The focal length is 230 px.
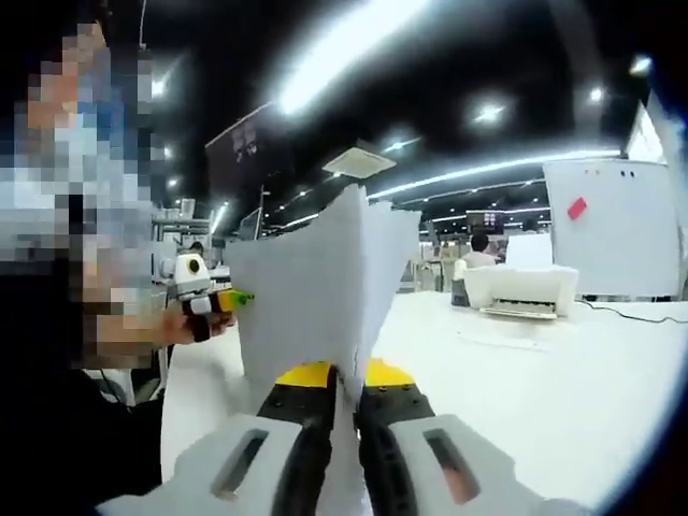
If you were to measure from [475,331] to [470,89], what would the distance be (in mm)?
2625

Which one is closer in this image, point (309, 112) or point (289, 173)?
point (289, 173)

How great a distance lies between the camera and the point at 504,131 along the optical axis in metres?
2.232

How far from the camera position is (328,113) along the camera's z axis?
2.368m

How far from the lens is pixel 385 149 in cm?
312.1

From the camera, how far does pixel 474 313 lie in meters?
0.652

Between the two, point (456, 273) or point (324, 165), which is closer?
point (456, 273)

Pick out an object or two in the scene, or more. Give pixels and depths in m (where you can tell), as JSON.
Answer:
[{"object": "table", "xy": [559, 376]}, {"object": "whiteboard", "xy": [602, 226]}, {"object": "papers", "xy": [306, 290]}, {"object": "printer", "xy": [521, 290], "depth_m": 0.562}, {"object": "flat sheet", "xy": [505, 342], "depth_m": 0.375}]

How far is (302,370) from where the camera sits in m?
0.094

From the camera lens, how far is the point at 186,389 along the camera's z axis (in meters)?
0.227

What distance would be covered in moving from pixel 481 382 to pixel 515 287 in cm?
48.3

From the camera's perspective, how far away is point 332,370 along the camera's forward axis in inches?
3.86

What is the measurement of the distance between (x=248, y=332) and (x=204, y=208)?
5.142 meters

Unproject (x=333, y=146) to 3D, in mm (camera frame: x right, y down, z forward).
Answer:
(-174, -1740, 3138)

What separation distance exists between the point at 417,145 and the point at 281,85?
2.173 meters

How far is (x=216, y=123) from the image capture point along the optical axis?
7.222 feet

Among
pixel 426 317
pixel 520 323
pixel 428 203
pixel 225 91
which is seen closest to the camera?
pixel 520 323

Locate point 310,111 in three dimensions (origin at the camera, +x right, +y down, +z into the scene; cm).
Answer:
(-42.9, -183.0, 230.7)
